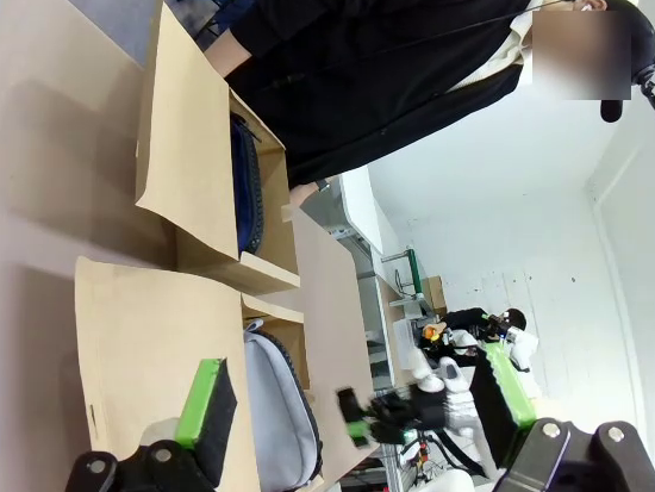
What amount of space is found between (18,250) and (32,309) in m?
0.048

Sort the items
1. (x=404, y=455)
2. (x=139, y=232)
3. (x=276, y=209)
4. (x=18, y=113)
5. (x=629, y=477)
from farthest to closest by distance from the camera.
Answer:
1. (x=404, y=455)
2. (x=276, y=209)
3. (x=139, y=232)
4. (x=18, y=113)
5. (x=629, y=477)

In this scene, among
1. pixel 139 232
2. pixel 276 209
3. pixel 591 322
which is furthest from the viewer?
pixel 591 322

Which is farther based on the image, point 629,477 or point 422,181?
point 422,181

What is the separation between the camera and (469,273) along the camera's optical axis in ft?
12.110

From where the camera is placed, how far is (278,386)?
0.480 m

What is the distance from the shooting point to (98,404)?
9.68 inches

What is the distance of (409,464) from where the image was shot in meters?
2.106

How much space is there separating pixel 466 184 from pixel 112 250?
11.324 feet

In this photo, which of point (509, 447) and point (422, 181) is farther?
point (422, 181)

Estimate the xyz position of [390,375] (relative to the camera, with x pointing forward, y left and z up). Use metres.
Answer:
(2.163, -0.324, -0.674)

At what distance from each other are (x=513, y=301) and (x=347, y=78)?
10.863 feet

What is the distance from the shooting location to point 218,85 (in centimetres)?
50.2

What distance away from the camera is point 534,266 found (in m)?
3.542

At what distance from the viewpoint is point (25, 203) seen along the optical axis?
0.975 ft

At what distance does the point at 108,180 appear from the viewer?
1.328 ft

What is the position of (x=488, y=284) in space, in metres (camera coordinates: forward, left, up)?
(3.612, -1.417, -0.333)

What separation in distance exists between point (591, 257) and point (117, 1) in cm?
397.6

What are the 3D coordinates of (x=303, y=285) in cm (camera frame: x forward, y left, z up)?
(88.1, 5.0, -8.0)

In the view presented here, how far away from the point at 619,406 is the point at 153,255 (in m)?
3.904

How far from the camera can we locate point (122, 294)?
30.0 cm

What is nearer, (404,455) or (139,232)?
(139,232)

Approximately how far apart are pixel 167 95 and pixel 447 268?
11.877 ft
